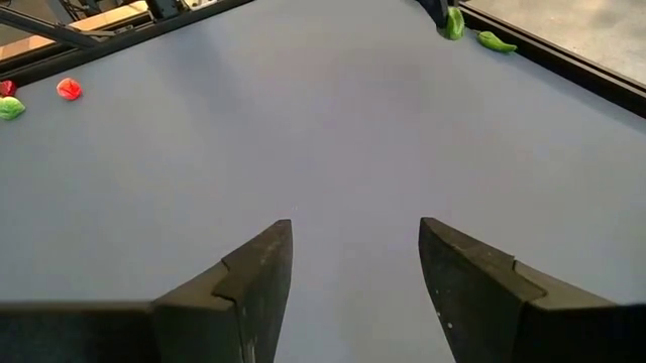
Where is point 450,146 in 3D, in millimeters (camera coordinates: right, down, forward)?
(135, -35, 344)

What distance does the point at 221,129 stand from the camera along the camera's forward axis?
15.70 inches

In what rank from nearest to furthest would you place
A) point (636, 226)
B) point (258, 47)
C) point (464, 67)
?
1. point (636, 226)
2. point (464, 67)
3. point (258, 47)

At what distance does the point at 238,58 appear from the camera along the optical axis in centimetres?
48.8

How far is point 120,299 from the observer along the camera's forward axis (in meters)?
0.284

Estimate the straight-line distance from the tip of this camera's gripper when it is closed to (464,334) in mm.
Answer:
43

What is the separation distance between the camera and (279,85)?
0.438m

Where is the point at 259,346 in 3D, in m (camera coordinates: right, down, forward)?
(-0.014, 0.037, 0.073)

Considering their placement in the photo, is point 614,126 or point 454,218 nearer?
point 454,218

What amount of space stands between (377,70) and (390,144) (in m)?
0.134

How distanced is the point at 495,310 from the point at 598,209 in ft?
0.975

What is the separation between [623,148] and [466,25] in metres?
0.263

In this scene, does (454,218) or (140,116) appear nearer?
(454,218)

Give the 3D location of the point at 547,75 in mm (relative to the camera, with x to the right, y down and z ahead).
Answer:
(272, -127, 392)

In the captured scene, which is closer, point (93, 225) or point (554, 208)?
point (554, 208)

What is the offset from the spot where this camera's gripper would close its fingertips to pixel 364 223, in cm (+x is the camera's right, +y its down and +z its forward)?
(2.9, 2.1, 19.2)

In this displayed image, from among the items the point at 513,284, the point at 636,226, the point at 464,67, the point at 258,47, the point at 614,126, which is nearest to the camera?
the point at 513,284

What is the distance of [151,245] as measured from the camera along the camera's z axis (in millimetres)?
313

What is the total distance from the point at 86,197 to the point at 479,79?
1.573ft

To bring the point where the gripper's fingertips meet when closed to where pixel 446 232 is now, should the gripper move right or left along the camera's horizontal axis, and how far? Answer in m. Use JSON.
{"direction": "right", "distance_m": 0.024}

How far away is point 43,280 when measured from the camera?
30.4cm

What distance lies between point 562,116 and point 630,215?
4.88 inches

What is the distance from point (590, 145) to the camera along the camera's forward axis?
1.061ft

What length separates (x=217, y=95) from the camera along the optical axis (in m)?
0.441

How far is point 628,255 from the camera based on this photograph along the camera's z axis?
25.6 centimetres

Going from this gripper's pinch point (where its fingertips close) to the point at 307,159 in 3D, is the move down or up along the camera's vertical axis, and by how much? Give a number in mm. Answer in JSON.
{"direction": "up", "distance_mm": 41}

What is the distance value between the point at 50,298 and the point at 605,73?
1.982 ft
